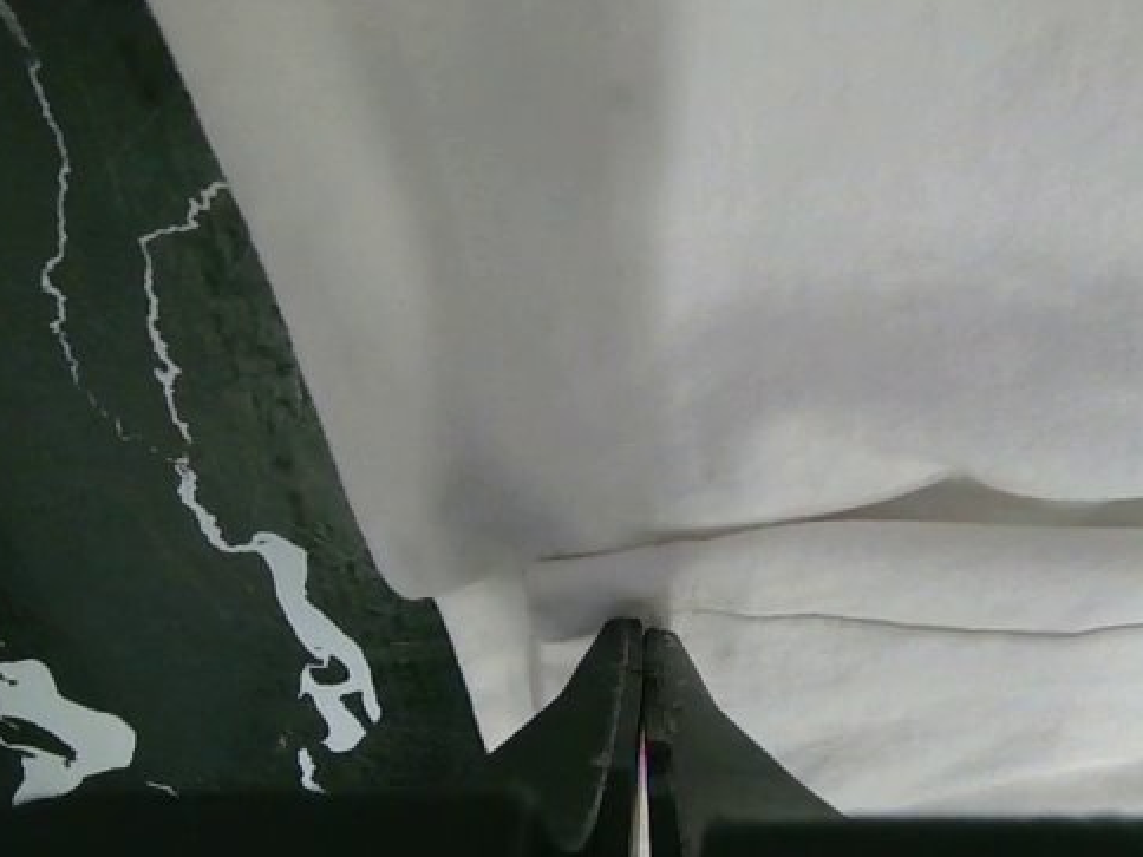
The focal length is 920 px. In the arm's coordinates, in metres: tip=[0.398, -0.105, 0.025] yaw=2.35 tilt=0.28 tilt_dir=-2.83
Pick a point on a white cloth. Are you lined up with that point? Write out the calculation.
White cloth: pixel (671, 260)
Where the gripper would land: (641, 623)
Gap right in the image: about 0.004 m
Gap up in the image: about 0.062 m
Image right, in the arm's axes = (cos(yaw), sin(yaw)) = (cos(2.35), sin(2.35)) = (-0.703, 0.711)
Image up, in the arm's axes = (-sin(yaw), cos(yaw)) = (-0.711, -0.703)
Move = gap right * image right + gap up * image up = 0.004 * (-0.703, 0.711) + 0.062 * (-0.711, -0.703) = (-0.047, -0.041) m
New position = tip + move = (0.398, -0.105) + (-0.047, -0.041) = (0.351, -0.146) m
Distance to move = sqrt((-0.047)^2 + (-0.041)^2) = 0.062 m
Lined up (within 0.02 m)? 0.062 >= 0.02, so no
